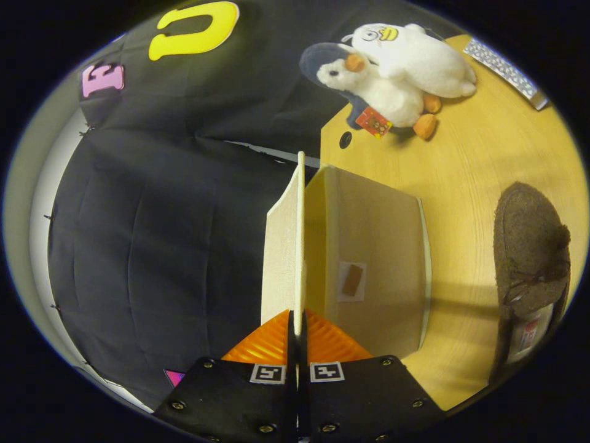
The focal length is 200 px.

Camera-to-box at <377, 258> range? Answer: about 20.5 centimetres
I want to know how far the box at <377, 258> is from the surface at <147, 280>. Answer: about 85.1 centimetres
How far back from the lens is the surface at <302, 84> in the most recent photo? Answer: about 49.4 centimetres
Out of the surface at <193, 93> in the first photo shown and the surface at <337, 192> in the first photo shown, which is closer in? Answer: the surface at <337, 192> in the first photo shown
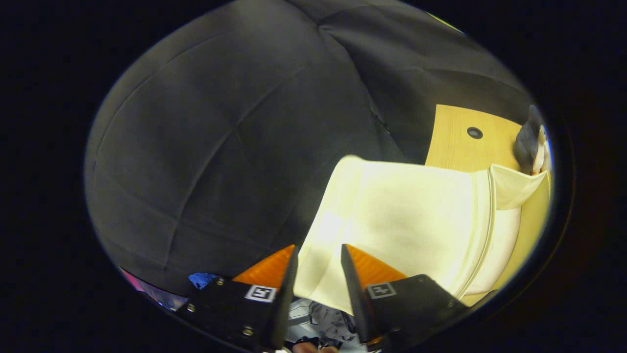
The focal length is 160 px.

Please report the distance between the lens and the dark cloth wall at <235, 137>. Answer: about 39.6 centimetres
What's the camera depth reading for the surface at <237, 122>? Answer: about 38.1 centimetres
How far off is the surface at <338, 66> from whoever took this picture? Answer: about 49.5 centimetres
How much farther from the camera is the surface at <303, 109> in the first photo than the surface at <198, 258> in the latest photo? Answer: 25.2 centimetres
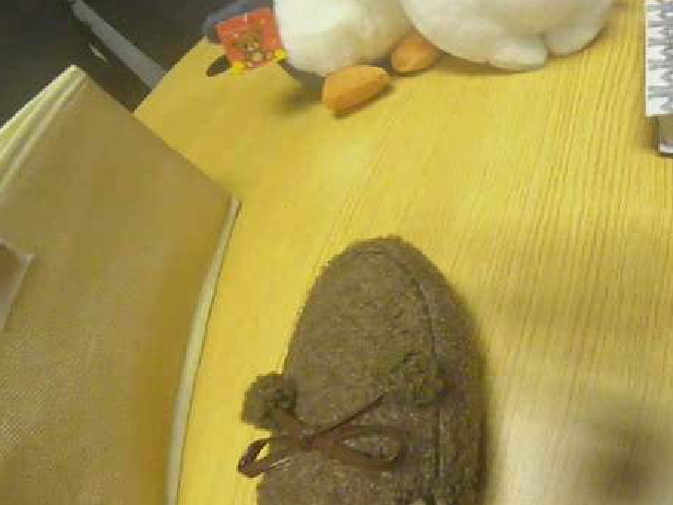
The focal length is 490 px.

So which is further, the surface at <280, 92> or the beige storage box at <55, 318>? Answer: the surface at <280, 92>
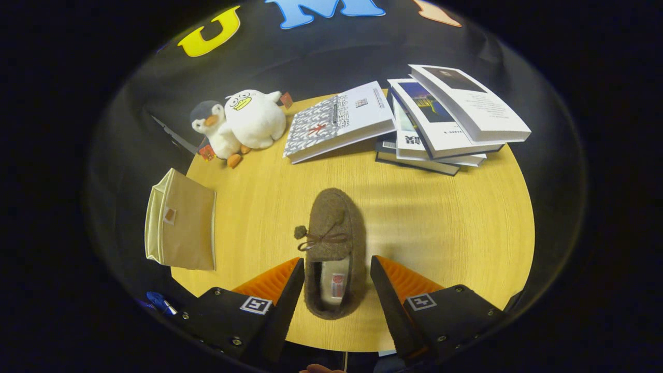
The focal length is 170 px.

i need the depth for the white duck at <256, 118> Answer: about 33.7 centimetres
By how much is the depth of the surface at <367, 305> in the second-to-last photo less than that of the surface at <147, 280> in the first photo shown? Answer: 44.4 centimetres
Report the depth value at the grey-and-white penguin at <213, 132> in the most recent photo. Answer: about 33.1 centimetres
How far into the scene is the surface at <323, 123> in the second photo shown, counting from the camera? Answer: about 56.7 centimetres
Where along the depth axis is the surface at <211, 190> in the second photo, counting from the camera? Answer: about 38.4 centimetres
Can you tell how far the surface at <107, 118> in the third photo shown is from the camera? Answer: about 24.7 centimetres
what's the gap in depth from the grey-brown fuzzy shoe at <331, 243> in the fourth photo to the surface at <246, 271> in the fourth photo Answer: about 7.3 centimetres
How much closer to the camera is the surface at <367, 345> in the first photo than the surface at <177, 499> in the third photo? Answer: 8.1 centimetres
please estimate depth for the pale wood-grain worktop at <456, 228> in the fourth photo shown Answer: about 22.1 centimetres
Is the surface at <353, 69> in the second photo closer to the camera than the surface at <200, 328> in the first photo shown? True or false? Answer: true
